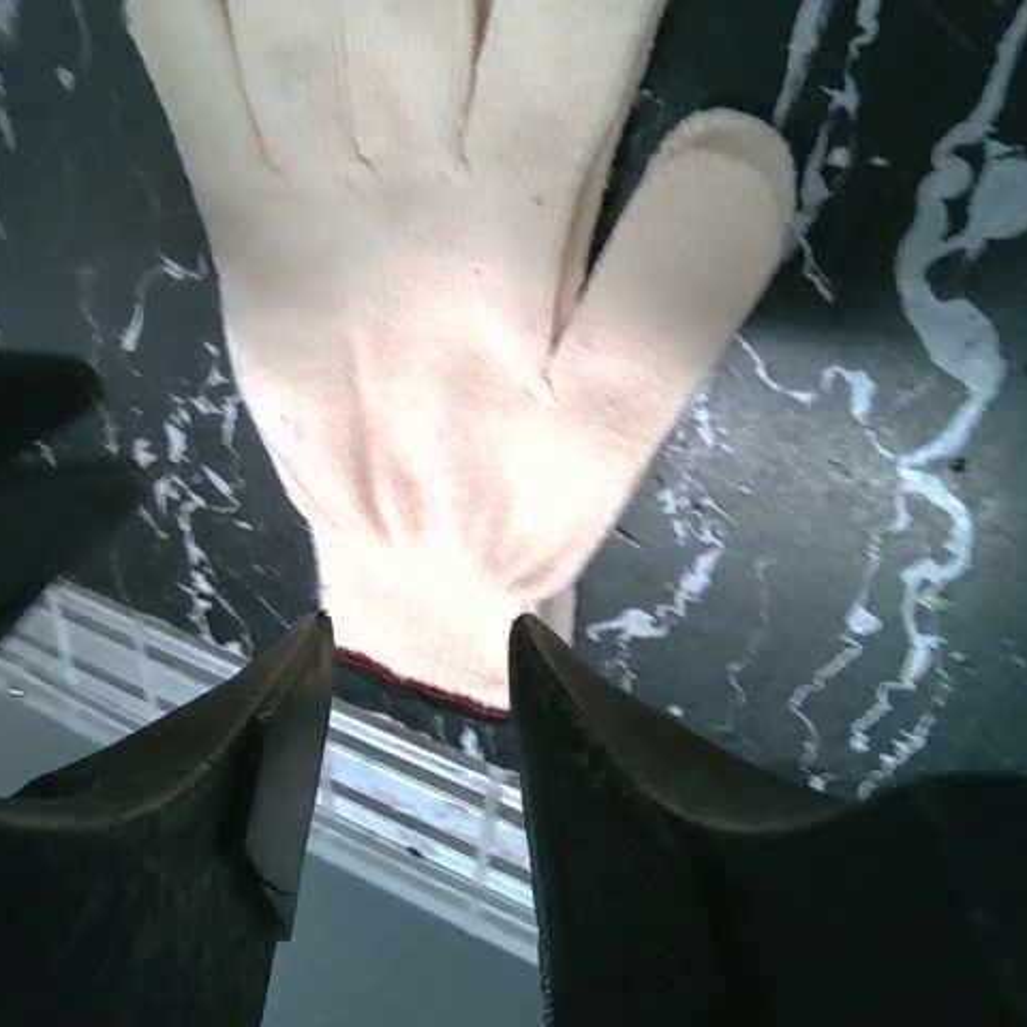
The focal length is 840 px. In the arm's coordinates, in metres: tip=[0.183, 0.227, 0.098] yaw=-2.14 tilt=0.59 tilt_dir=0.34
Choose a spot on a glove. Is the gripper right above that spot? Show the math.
Glove: at (399, 159)
Spot straight below the gripper: (564, 474)
Error right in the image ≈ -0.046 m
Error up in the image ≈ 0.069 m
Image right, in the arm's axes = (cos(yaw), sin(yaw)) = (cos(-2.14), sin(-2.14)) = (-0.539, -0.842)
Image up, in the arm's axes = (-sin(yaw), cos(yaw)) = (0.842, -0.539)
Move = error right × image right + error up × image up = -0.046 × (-0.539, -0.842) + 0.069 × (0.842, -0.539) = (0.083, 0.002) m
Goal = tip + move = (0.183, 0.227) + (0.083, 0.002) = (0.266, 0.229) m
Length of the move = √(0.083² + 0.002²) = 0.083 m
Lined up (within 0.02 m)? 0.083 ≥ 0.02, so no
